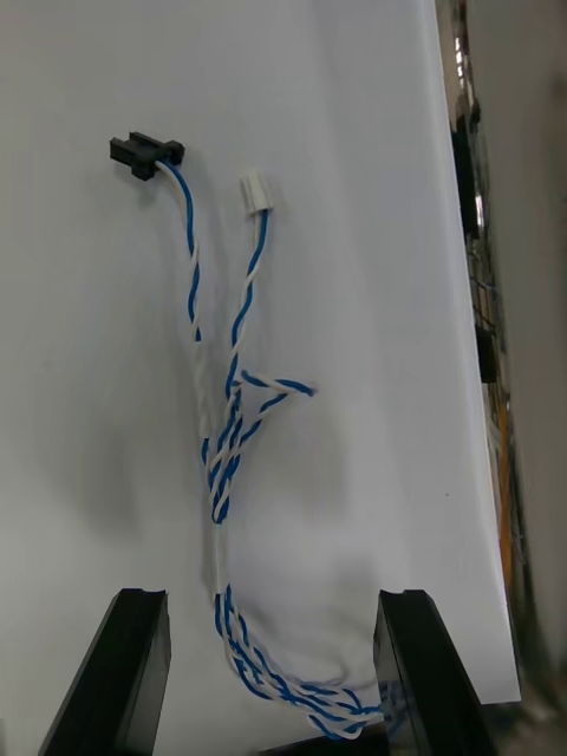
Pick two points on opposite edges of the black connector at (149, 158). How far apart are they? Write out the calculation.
Physical span: about 1.4 cm
Edges: (110, 150), (178, 165)
Span in pixels = sqrt((178 - 110)^2 + (165 - 150)^2) = 70 px
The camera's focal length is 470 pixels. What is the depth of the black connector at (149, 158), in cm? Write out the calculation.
Depth = focal length * physical span / span in pixels = 470 * 1.4 / 70 = 9.4 cm
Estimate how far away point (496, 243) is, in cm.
10.7
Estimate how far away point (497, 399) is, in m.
0.12
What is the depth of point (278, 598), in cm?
13.0
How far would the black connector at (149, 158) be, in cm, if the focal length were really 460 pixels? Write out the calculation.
Depth = focal length * physical span / span in pixels = 460 * 1.4 / 70 = 9.2 cm
